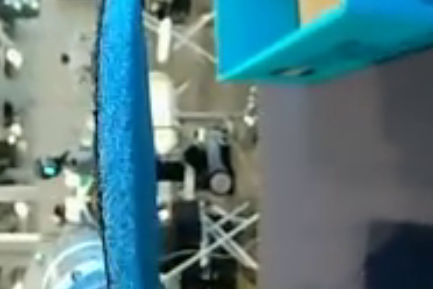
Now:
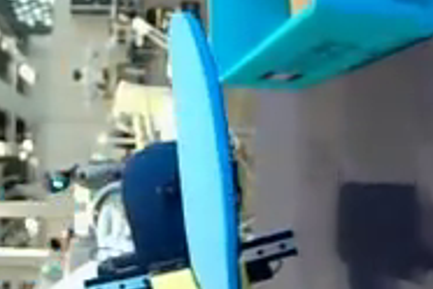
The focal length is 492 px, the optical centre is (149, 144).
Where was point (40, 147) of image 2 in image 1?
[29, 131]
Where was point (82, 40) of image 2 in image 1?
[69, 24]
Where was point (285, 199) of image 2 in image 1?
[296, 196]
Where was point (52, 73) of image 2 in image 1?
[39, 57]
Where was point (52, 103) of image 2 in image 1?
[40, 87]
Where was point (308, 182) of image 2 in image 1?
[321, 180]
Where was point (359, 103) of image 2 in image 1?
[376, 100]
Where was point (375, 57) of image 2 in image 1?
[395, 54]
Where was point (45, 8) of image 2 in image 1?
out of view
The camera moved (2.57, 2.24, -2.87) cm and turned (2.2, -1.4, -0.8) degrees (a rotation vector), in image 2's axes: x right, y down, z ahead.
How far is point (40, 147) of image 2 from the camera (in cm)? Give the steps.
In image 1: (29, 131)
Lens distortion: small
Without the rotation = (29, 131) rotated by (-2.2, 1.4, 0.8) degrees = (42, 148)
Parallax in x = 42 - 40 = 2 px, too small to triangulate
Depth ≈ 701.8 cm
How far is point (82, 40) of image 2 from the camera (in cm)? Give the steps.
In image 1: (69, 24)
Lens distortion: small
Without the rotation = (69, 24) rotated by (-2.2, 1.4, 0.8) degrees = (83, 43)
Parallax in y = 43 - 40 = 3 px, too small to triangulate
Depth ≈ 705.1 cm
